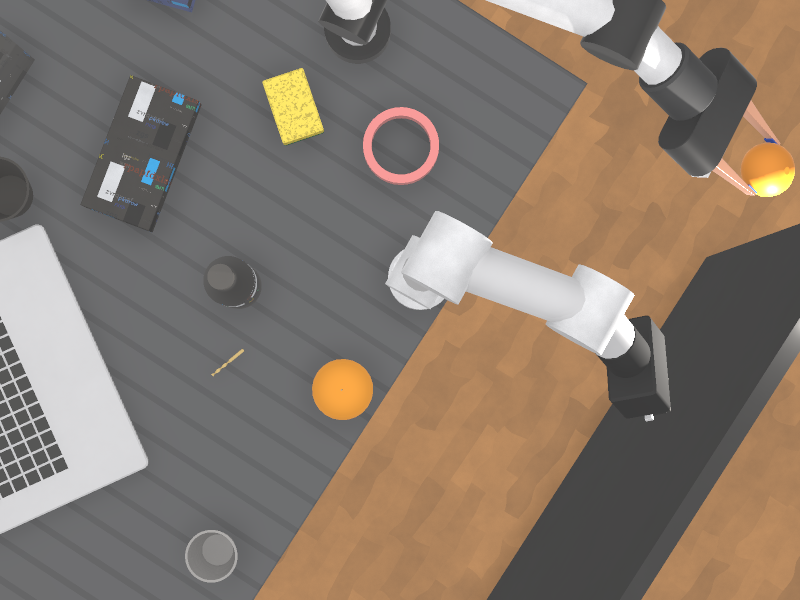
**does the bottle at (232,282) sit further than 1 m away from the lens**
Yes

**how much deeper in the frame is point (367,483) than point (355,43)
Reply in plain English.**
Around 0.82 m deeper.

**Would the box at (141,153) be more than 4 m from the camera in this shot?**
No

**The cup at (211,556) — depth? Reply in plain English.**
Its depth is about 2.25 m.

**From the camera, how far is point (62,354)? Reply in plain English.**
That's 2.25 m.

